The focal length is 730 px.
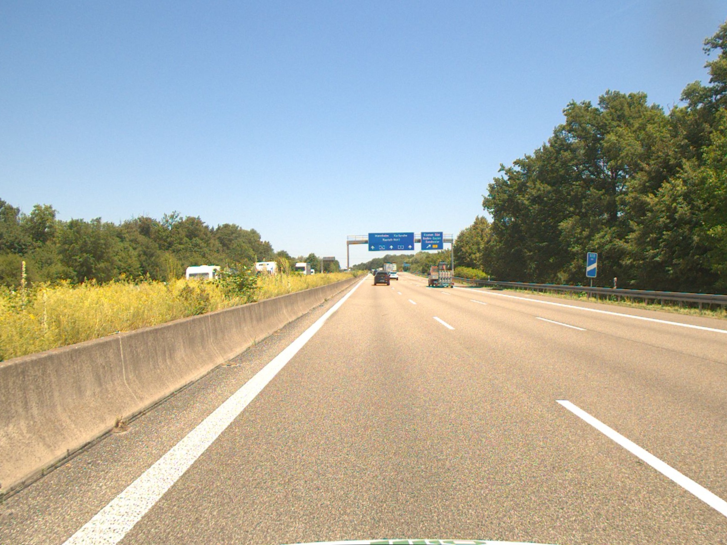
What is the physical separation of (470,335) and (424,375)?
25.3 feet

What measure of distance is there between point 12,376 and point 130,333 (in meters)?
2.90

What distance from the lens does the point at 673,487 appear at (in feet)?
17.3

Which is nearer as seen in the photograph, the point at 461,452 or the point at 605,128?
the point at 461,452

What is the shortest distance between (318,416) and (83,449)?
2538 mm

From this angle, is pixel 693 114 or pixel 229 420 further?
pixel 693 114

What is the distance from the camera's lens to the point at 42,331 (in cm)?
693

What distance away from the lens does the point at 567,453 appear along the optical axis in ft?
20.7

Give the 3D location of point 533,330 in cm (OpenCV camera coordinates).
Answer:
(466, 153, 2003)

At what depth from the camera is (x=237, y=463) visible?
5.97 metres

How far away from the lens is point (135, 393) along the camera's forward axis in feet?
26.2

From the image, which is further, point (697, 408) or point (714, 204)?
point (714, 204)

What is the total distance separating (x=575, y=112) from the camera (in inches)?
2778

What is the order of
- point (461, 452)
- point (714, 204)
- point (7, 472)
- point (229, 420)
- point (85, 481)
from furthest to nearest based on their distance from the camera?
point (714, 204) → point (229, 420) → point (461, 452) → point (85, 481) → point (7, 472)

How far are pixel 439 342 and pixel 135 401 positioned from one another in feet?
31.9

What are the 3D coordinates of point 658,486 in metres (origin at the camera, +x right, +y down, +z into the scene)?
(2.16, 1.49, 5.31)

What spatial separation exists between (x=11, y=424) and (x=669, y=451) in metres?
5.34

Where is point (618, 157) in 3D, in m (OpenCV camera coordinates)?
(21.62, -9.24, 61.35)

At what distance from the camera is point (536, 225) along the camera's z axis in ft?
229

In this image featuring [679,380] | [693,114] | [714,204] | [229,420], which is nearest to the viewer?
[229,420]

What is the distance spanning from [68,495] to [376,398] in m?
4.65

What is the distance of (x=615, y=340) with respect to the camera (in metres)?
17.2

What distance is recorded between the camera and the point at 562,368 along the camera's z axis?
477 inches
